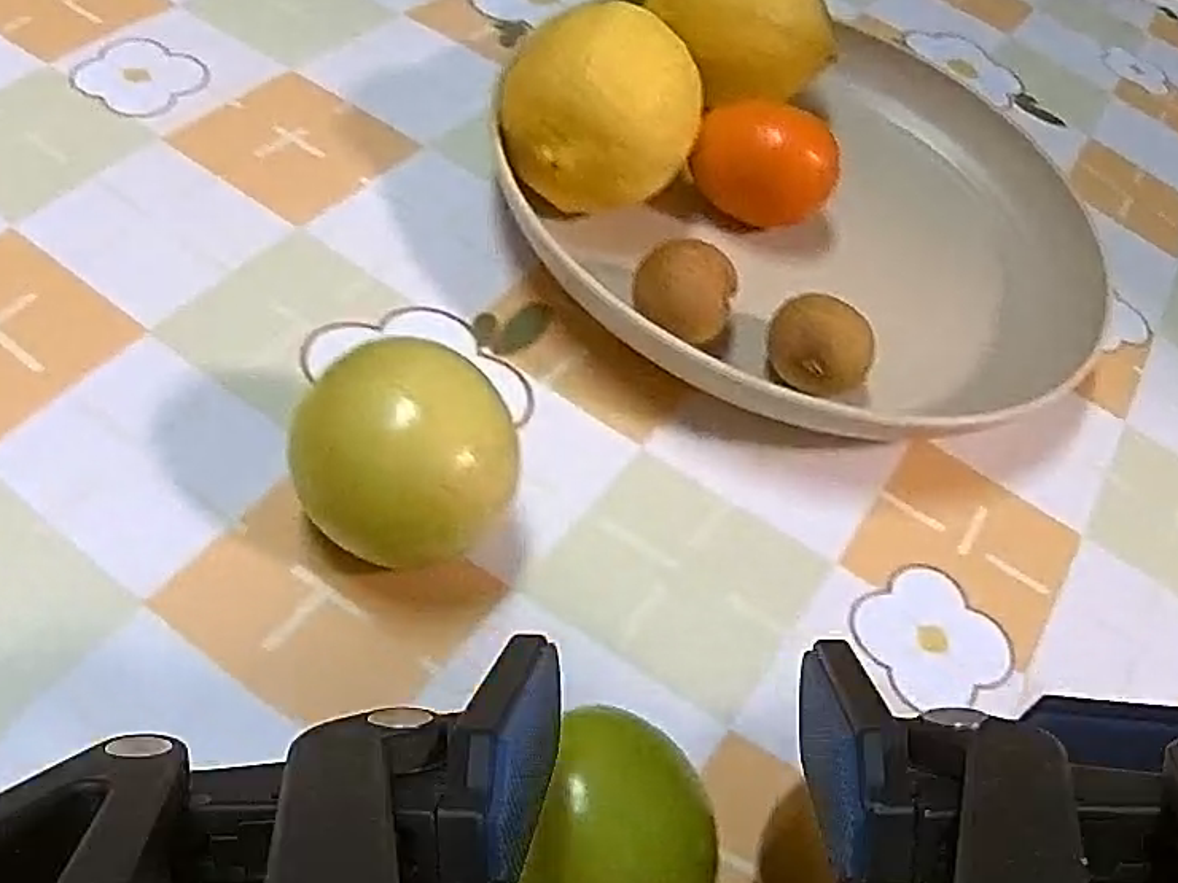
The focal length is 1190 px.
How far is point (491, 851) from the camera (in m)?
0.105
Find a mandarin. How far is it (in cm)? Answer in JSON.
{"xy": [766, 164], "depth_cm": 33.7}
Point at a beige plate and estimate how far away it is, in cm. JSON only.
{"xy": [1021, 328], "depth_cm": 35.7}
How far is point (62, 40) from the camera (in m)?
0.336
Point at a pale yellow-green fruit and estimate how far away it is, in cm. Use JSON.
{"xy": [405, 454], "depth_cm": 22.4}
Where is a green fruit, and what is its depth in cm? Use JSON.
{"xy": [615, 845], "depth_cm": 17.8}
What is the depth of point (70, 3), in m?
0.351
